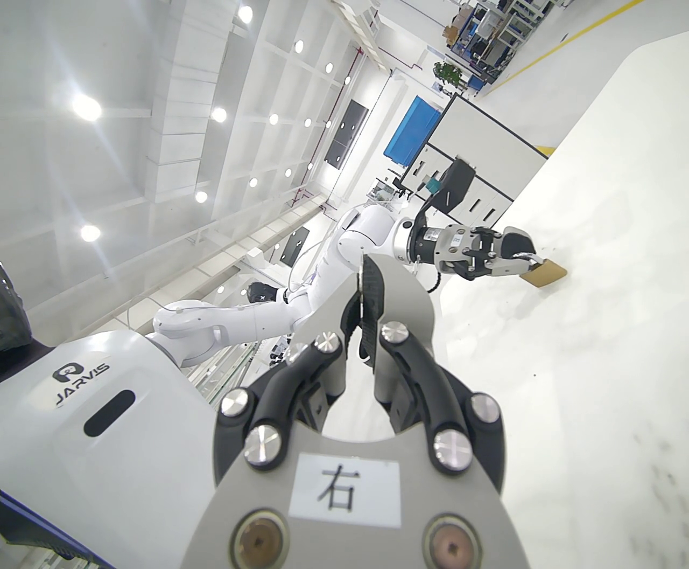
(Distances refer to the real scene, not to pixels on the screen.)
From the point at <554, 202> to the point at <297, 192> it is twenty-one feet.
In camera coordinates, the point at <274, 22> has a depth of twelve feet.
The range from the camera to the point at <315, 213> is twenty feet.
From the lens, the point at <139, 215> is about eleven feet away.
The distance from the camera to the point at <297, 192> is twenty feet.
Weighing the point at <554, 202> against the point at <250, 147> for camera distance, the nearer is the point at <554, 202>.
